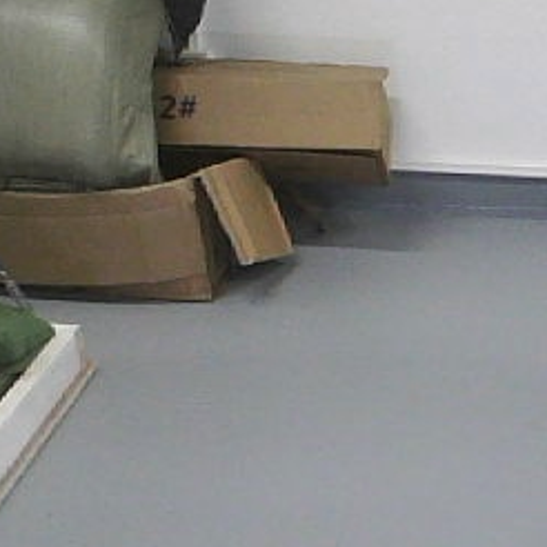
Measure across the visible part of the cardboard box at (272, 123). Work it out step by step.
Real size ≈ 25.2 cm
Edge pixels: (271, 178), (275, 62)
Size in the image = √((275 - 271)² + (178 - 62)²) = 116 px
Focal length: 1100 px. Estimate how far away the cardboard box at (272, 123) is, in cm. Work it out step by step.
Depth = focal length × real size / size in the image = 1100 × 25.2 / 116 = 239.0 cm
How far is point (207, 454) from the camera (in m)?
1.837
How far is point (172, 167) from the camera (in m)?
2.428
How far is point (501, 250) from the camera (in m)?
2.599
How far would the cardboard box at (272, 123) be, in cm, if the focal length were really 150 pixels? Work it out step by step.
Depth = focal length × real size / size in the image = 150 × 25.2 / 116 = 32.6 cm
